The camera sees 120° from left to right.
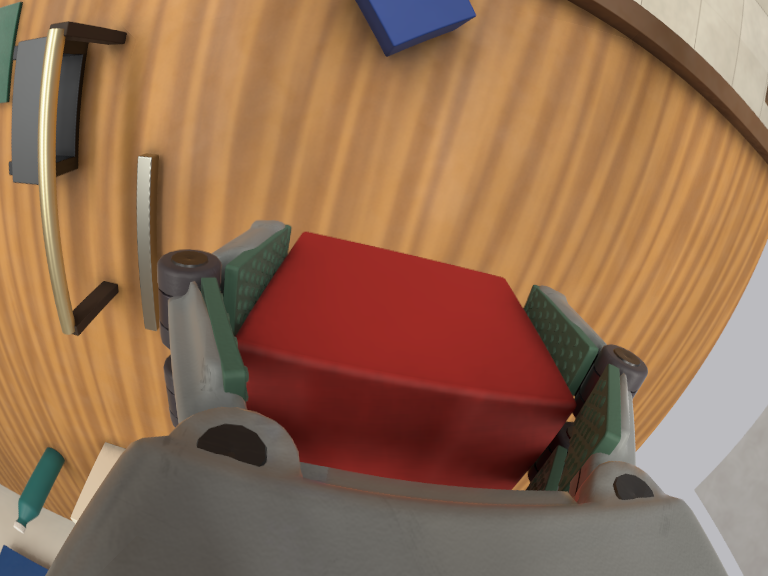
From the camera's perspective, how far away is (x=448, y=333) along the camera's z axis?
10.3 cm

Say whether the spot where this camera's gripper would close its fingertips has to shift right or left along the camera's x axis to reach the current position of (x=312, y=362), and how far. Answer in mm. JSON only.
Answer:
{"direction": "left", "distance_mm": 22}

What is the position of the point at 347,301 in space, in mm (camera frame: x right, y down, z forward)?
(-11, 4, 105)

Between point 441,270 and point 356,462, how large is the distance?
0.08m

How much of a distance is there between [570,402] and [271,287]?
0.09 metres

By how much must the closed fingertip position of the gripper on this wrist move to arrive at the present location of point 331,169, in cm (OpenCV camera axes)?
(-6.8, -15.5, 29.0)

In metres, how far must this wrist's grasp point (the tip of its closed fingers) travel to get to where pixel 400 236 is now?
0.35

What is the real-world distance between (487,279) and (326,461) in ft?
0.31

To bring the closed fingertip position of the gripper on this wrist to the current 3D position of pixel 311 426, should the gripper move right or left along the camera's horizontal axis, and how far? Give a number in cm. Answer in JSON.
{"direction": "left", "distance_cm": 2.5}

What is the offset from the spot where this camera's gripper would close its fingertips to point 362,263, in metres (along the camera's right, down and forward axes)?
(-0.014, -0.023, 0.003)

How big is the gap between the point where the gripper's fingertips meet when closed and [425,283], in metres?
0.02

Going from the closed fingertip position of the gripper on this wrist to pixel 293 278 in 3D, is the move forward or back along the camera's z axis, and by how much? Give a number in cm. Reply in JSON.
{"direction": "back", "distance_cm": 1.9}

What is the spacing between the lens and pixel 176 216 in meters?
0.42

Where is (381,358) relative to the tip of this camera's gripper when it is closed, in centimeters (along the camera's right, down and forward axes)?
(-0.7, 0.3, -4.3)

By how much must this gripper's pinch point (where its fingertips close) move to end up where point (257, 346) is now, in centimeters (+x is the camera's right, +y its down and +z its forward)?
(-3.4, -0.1, -5.0)

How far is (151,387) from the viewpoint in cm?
55.7

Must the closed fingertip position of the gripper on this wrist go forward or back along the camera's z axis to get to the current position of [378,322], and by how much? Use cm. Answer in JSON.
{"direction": "back", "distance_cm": 2.9}

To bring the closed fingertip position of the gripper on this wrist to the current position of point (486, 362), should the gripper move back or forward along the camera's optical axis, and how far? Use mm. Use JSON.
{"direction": "back", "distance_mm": 34}

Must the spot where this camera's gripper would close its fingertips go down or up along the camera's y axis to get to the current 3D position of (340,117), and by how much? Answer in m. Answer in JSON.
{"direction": "up", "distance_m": 0.211}

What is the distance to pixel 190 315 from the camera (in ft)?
0.21
